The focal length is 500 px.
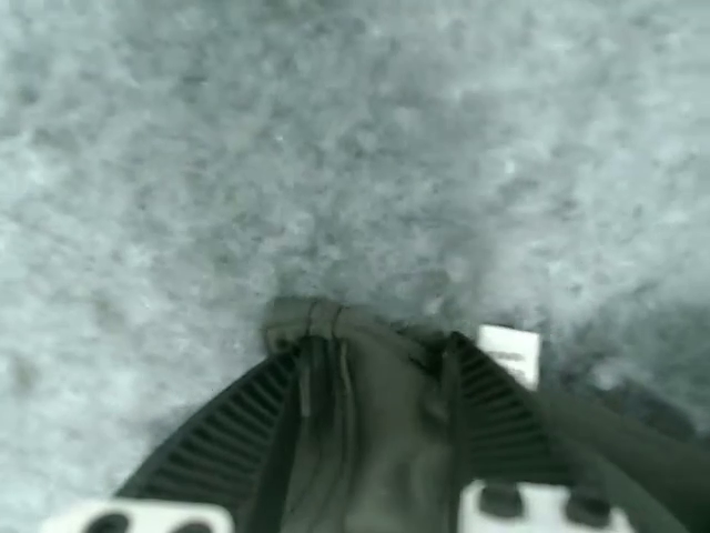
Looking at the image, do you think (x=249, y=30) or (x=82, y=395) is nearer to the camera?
(x=249, y=30)

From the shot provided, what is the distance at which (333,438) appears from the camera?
4.88 inches

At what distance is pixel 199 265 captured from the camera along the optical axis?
120 millimetres

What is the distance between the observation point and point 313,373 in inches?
4.69

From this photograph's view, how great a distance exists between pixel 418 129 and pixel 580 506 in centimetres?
7.6

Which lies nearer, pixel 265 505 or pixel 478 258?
pixel 265 505

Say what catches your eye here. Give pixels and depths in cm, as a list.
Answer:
- small white tag [508,353]: 12.6 cm

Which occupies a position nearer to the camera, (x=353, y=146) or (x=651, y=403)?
(x=353, y=146)

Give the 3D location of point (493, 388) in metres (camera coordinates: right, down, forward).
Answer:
(0.029, 0.025, 0.104)

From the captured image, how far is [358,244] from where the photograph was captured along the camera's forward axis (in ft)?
0.384

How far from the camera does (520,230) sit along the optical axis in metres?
0.116

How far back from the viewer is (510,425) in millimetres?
93

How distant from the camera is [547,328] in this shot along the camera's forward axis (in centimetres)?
12.4

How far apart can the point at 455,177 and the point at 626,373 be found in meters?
0.068

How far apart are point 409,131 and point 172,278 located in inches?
2.57

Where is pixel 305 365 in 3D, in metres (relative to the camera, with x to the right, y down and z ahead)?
(-0.011, 0.023, 0.117)

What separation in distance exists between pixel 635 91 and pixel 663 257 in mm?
39

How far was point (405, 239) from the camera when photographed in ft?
0.382
